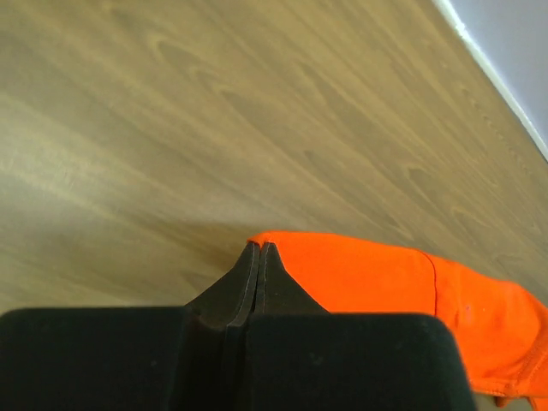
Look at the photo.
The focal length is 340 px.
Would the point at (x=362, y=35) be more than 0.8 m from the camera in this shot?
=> no
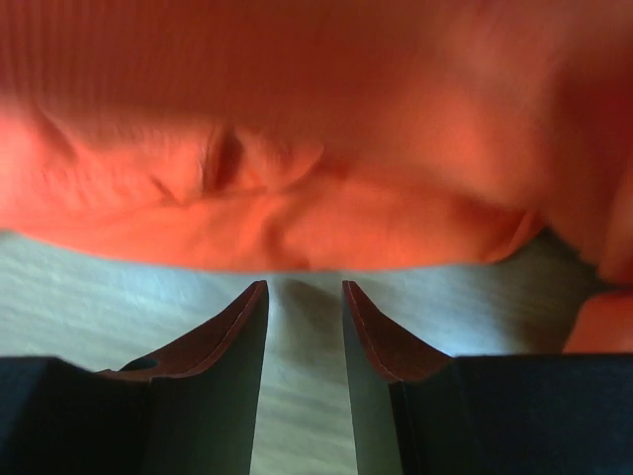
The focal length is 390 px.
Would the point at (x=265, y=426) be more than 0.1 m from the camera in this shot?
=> yes
